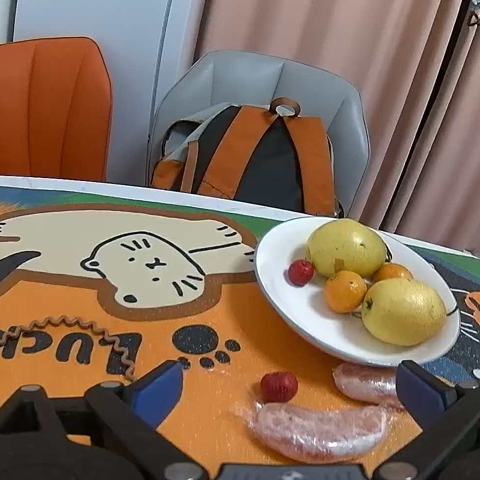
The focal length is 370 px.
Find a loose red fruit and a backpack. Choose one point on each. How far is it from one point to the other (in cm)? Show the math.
Loose red fruit: at (278, 386), depth ≈ 24.6 cm
Backpack: at (255, 155), depth ≈ 67.3 cm
Offset across the image ≈ 31.3 cm
Depth offset = 67.3 - 24.6 = 42.7 cm
Total distance = sqrt(offset across the image^2 + depth offset^2) = sqrt(31.3^2 + 42.7^2) = 52.9 cm
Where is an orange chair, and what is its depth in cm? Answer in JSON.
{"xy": [27, 107], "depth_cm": 69.1}
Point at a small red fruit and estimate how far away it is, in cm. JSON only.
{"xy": [300, 272], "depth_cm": 35.1}
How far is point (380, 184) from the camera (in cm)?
162.9
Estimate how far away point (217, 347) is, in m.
0.287
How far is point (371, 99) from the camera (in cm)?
139.0
